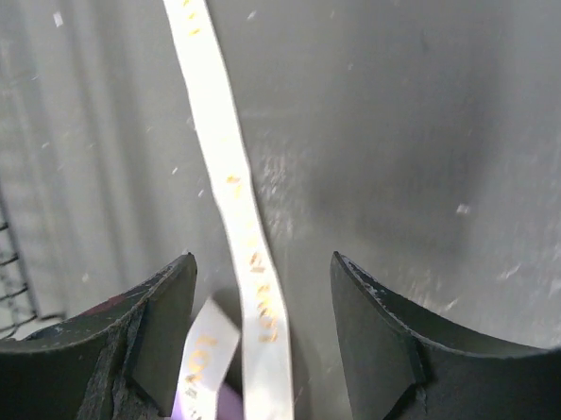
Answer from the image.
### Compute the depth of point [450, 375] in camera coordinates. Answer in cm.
Estimated at 5.4 cm.

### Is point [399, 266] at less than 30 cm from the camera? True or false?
true

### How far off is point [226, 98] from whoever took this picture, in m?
Approximately 0.177 m.

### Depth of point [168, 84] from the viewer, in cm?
It's roughly 19.2 cm from the lens.

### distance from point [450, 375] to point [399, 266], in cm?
Straight line: 10.8 cm.

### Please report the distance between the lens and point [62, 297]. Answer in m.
Close to 0.316 m.

